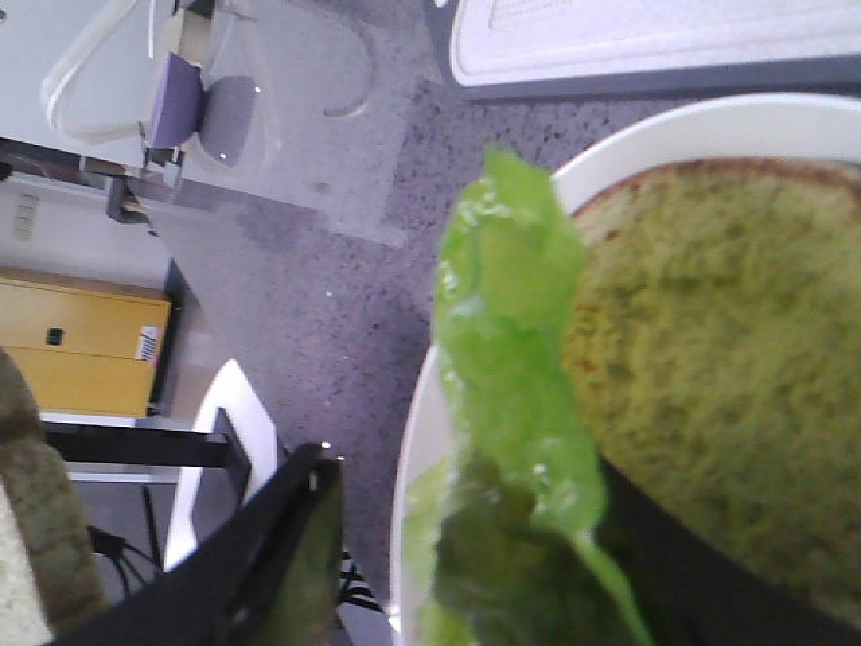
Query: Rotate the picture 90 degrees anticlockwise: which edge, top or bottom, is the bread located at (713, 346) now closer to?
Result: top
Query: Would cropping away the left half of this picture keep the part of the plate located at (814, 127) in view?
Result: yes
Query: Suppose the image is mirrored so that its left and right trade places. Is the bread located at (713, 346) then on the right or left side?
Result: left
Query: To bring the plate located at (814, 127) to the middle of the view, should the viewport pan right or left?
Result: right
